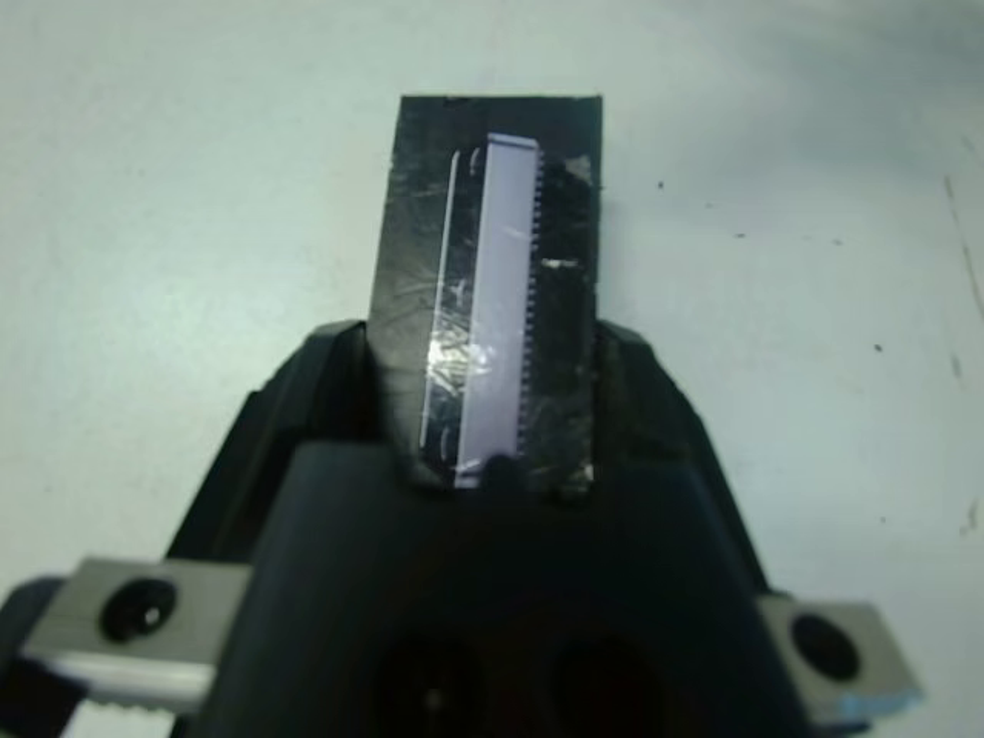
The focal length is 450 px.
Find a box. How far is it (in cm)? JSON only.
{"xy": [486, 268], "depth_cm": 9.9}
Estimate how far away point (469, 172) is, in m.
0.104
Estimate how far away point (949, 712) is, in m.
0.122
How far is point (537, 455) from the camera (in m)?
0.090
